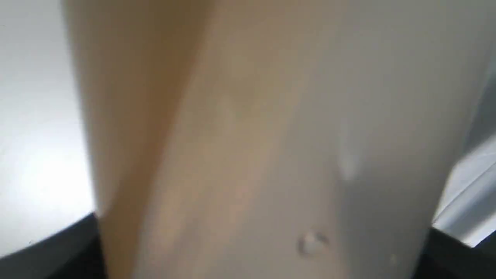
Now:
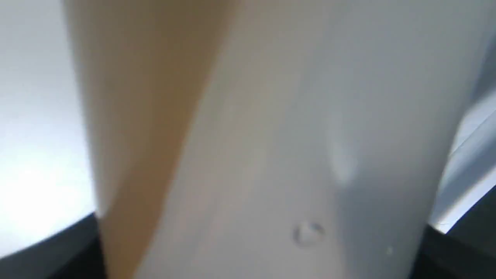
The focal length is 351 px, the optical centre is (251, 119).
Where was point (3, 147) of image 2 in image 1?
[63, 130]
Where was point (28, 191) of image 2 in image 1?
[79, 174]
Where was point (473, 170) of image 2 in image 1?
out of view
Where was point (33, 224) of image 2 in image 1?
[78, 207]
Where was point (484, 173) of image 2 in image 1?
out of view
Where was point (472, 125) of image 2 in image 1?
out of view
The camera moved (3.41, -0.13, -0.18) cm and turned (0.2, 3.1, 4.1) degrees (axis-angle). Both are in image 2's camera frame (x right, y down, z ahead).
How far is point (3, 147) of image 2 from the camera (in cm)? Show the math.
In image 1: (63, 130)
Lens distortion: small
Corrected for the turn = (63, 130) rotated by (-0.2, -3.1, -4.1) degrees = (39, 146)
Parallax in x = 39 - 3 = 36 px
Pixels from centre = 39 - 251 = -212 px
Depth = (focal length * move right - pixels from centre * move ahead) / parallax = (351 * 3.41 - (-212) * (-0.18)) / 36 = (1196.91 - 38.16) / 36 = 1158.75 / 36 = 32.2 cm
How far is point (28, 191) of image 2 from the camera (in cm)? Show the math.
In image 1: (79, 174)
Lens distortion: small
Corrected for the turn = (79, 174) rotated by (-0.2, -3.1, -4.1) degrees = (59, 190)
Parallax in x = 59 - 28 = 31 px
Pixels from centre = 59 - 251 = -192 px
Depth = (focal length * move right - pixels from centre * move ahead) / parallax = (351 * 3.41 - (-192) * (-0.18)) / 31 = (1196.91 - 34.56) / 31 = 1162.35 / 31 = 37.5 cm
